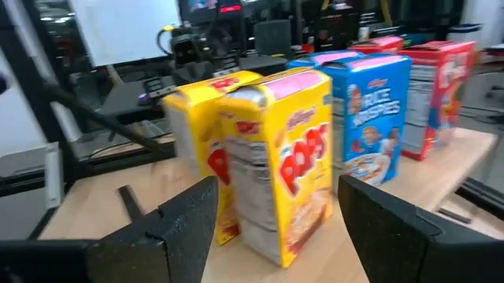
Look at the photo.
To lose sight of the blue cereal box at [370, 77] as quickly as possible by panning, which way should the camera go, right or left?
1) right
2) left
2) left
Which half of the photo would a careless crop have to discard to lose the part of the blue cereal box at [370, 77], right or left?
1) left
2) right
2) right
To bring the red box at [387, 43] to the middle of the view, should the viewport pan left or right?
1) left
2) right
2) right
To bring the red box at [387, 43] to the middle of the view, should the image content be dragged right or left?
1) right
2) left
2) left
